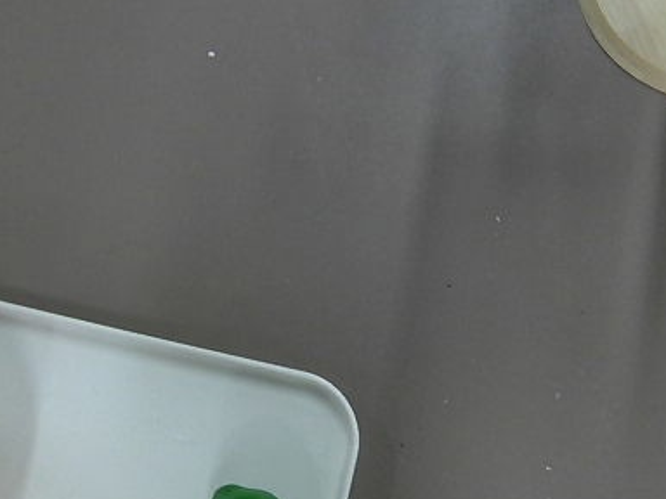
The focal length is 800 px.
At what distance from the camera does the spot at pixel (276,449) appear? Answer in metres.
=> 0.411 metres
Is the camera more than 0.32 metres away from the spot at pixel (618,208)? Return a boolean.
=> true
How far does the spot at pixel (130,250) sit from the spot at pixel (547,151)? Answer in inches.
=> 9.0 inches
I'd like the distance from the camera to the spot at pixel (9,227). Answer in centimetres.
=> 44.8 centimetres
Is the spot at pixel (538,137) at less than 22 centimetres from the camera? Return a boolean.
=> false
